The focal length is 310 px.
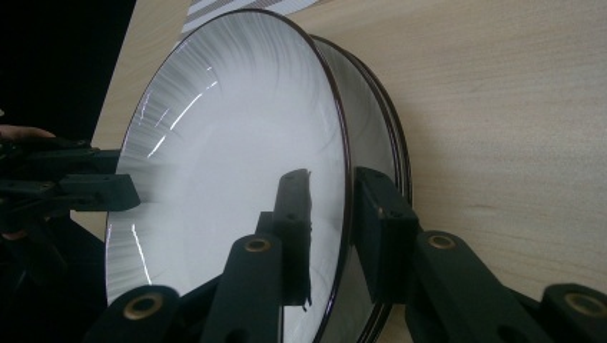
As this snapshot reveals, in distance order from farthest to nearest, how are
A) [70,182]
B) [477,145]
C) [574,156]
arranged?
1. [70,182]
2. [477,145]
3. [574,156]

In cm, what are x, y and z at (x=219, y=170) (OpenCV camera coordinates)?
(-5.3, 0.0, 19.8)

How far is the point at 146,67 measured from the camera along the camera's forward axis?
0.411m

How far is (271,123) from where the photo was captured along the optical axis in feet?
0.578

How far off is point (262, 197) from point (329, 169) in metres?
0.055

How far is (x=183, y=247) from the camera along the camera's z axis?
0.201 meters

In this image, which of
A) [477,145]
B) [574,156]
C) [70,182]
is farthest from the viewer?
[70,182]

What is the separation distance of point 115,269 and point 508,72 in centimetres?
24.1

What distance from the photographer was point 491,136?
0.121 metres

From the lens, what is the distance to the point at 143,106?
207 mm

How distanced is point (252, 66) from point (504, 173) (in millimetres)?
133

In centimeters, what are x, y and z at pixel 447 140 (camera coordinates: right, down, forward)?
(6.1, -1.3, 13.2)

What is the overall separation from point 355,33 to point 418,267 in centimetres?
15.2

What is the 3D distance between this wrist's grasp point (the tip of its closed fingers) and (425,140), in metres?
0.056

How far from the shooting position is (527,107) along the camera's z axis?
0.377 feet

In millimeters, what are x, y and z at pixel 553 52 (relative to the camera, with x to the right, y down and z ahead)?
(92, -44, 114)

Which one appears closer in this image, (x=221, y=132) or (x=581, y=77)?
(x=581, y=77)

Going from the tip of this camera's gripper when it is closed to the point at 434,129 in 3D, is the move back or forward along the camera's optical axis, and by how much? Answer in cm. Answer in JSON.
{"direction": "forward", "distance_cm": 2.4}

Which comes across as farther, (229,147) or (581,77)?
(229,147)

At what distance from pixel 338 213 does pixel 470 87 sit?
3.04 inches

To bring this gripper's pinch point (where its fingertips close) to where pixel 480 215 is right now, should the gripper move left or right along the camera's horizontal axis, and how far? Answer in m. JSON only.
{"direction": "right", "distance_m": 0.058}

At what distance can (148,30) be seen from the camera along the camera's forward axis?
1.473ft

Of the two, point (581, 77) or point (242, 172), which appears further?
point (242, 172)

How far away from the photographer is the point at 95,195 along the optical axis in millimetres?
187

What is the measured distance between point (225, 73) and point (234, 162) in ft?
0.176

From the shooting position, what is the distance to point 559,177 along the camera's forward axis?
0.104 metres

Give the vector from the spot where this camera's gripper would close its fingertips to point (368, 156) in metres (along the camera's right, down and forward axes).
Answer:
(0.015, -0.012, 0.003)
